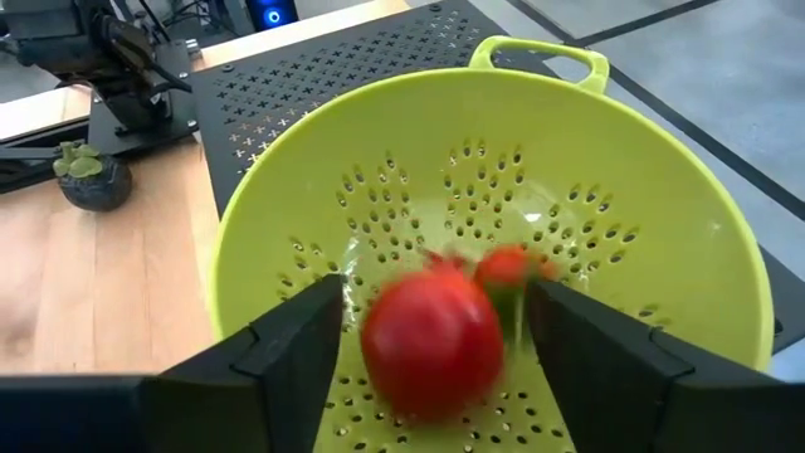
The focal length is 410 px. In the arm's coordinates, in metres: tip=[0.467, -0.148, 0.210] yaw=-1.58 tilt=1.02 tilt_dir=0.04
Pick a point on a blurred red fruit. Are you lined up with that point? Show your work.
Blurred red fruit: at (433, 346)
Going straight down, the gripper lands at: (439, 312)
Error right in the picture ≈ -0.002 m
Error up in the picture ≈ -0.008 m
Picture right, in the arm's axes = (cos(yaw), sin(yaw)) = (cos(-1.58), sin(-1.58)) = (-0.009, -1.000)
Picture up, in the arm's axes = (-sin(yaw), cos(yaw)) = (1.000, -0.009)
Move = error right · picture right + error up · picture up = -0.002 · (-0.009, -1.000) + (-0.008) · (1.000, -0.009) = (-0.008, 0.002) m
Target = tip + move = (0.467, -0.148) + (-0.008, 0.002) = (0.459, -0.146) m
Length of the move = √((-0.008)² + 0.002²) = 0.008 m
Lined up (within 0.02 m)? 0.008 < 0.02, so yes
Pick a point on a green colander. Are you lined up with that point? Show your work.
Green colander: at (654, 239)
Going straight down, the gripper lands at: (439, 312)
Error right in the picture ≈ 0.075 m
Error up in the picture ≈ 0.029 m
Picture right, in the arm's axes = (cos(yaw), sin(yaw)) = (cos(-1.58), sin(-1.58)) = (-0.009, -1.000)
Picture up, in the arm's axes = (-sin(yaw), cos(yaw)) = (1.000, -0.009)
Move = error right · picture right + error up · picture up = 0.075 · (-0.009, -1.000) + 0.029 · (1.000, -0.009) = (0.028, -0.075) m
Target = tip + move = (0.467, -0.148) + (0.028, -0.075) = (0.495, -0.223) m
Length of the move = √(0.028² + (-0.075)²) = 0.080 m
Lined up (within 0.02 m)? 0.080 ≥ 0.02, so no
